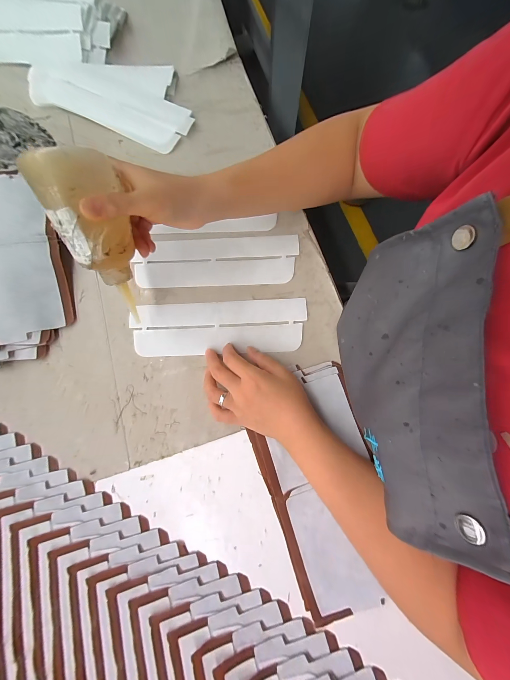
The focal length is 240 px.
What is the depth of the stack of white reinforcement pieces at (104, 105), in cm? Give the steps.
Edge pixels: (31, 67), (190, 128)
Physical size ≈ 26.8 cm
Size in pixels = √((190 − 31)² + (128 − 67)²) = 170 px
Depth = focal length × physical size ÷ size in pixels = 240 × 26.8 ÷ 170 = 37.8 cm
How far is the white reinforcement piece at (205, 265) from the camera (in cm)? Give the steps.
Edge pixels: (132, 264), (296, 257)
Physical size ≈ 22.4 cm
Size in pixels = √((296 − 132)² + (264 − 257)²) = 164 px
Depth = focal length × physical size ÷ size in pixels = 240 × 22.4 ÷ 164 = 32.8 cm
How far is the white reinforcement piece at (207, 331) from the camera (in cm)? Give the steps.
Edge pixels: (130, 327), (307, 320)
Physical size ≈ 23.1 cm
Size in pixels = √((307 − 130)² + (327 − 320)²) = 177 px
Depth = focal length × physical size ÷ size in pixels = 240 × 23.1 ÷ 177 = 31.3 cm
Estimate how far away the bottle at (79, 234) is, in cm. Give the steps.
Edge pixels: (32, 149), (139, 323)
Physical size ≈ 19.4 cm
Size in pixels = √((139 − 32)² + (323 − 149)²) = 204 px
Depth = focal length × physical size ÷ size in pixels = 240 × 19.4 ÷ 204 = 22.8 cm
